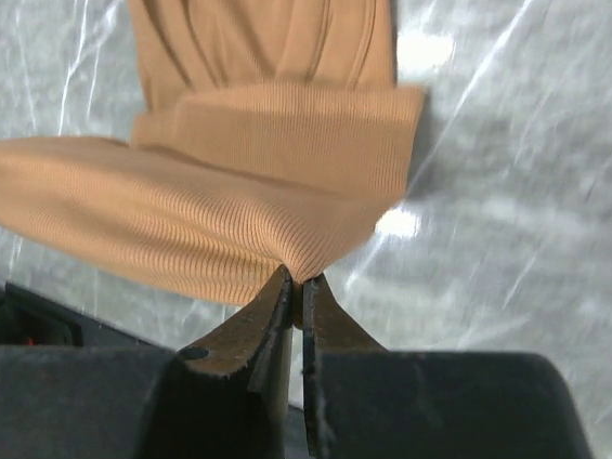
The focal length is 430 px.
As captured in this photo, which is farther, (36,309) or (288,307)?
(36,309)

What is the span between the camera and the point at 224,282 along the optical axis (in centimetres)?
16.1

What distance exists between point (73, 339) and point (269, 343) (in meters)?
0.40

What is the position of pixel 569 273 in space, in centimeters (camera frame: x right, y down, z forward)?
(13.6, 2.3, 21.6)

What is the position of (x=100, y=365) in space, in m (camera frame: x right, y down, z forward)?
(-0.016, 0.011, 0.034)

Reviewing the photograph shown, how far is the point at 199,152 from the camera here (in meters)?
0.28

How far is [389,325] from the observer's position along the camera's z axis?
0.881 ft

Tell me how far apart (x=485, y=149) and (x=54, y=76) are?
34.4 cm

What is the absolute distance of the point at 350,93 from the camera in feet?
0.77

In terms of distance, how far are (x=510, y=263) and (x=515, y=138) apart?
67 millimetres

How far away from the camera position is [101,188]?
178 mm

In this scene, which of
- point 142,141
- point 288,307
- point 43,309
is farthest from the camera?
point 43,309

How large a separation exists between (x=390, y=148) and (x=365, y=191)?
2.7 centimetres

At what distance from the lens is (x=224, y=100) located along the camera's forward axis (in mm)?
264

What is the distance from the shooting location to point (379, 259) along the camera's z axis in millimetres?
262

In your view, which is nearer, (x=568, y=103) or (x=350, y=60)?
(x=568, y=103)

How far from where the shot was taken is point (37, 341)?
1.448 ft

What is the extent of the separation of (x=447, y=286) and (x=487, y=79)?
115mm

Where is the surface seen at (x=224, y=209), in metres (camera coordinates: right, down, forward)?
(-0.029, -0.007, 0.152)

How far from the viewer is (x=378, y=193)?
234 millimetres

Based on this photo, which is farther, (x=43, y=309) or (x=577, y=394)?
(x=43, y=309)

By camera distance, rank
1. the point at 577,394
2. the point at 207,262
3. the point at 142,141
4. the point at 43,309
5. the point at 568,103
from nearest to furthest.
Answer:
1. the point at 207,262
2. the point at 568,103
3. the point at 577,394
4. the point at 142,141
5. the point at 43,309

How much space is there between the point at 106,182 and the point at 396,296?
0.570 feet
